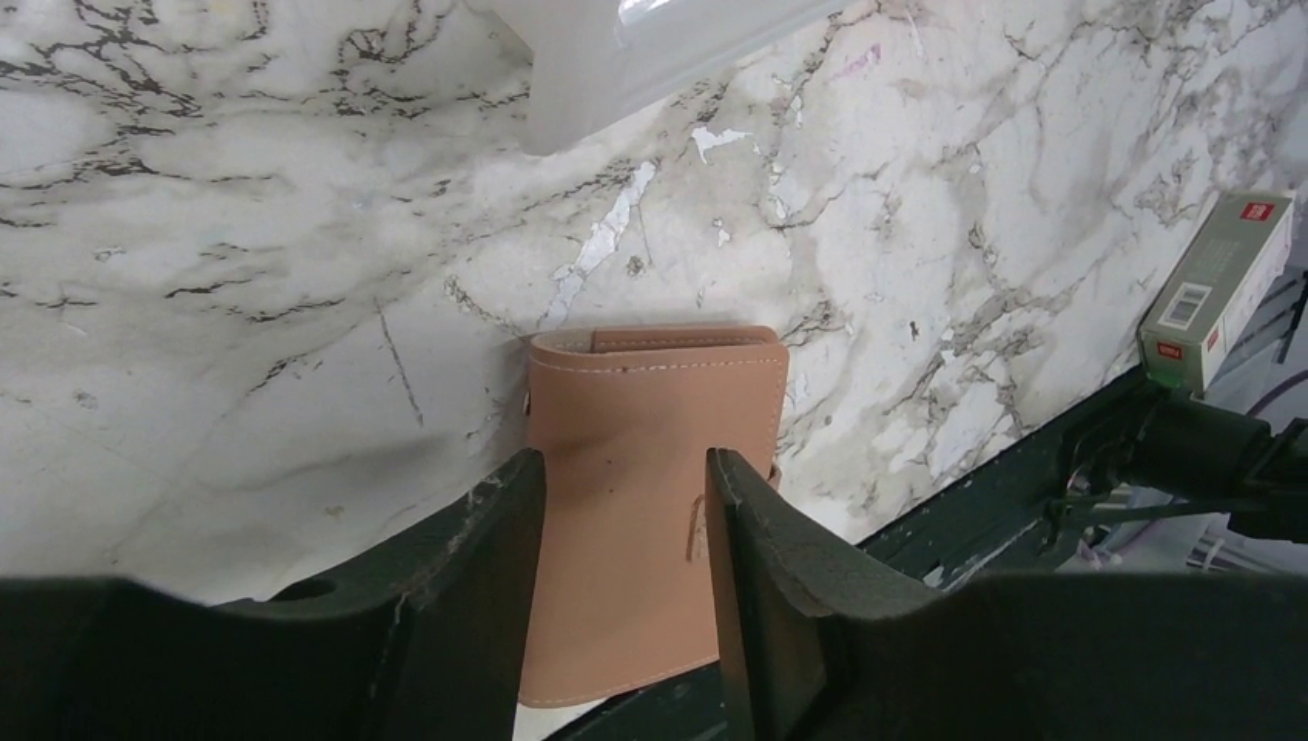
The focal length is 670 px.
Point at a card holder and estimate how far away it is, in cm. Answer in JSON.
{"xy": [647, 394], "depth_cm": 16.5}
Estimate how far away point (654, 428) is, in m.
0.169
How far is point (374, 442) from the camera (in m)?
0.151
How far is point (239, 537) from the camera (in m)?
0.141
